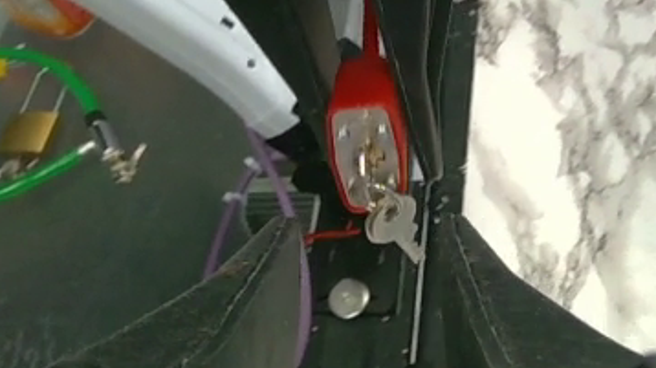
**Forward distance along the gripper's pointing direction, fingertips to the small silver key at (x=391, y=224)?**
about 3.0 centimeters

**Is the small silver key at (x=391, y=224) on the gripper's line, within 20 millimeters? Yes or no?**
no

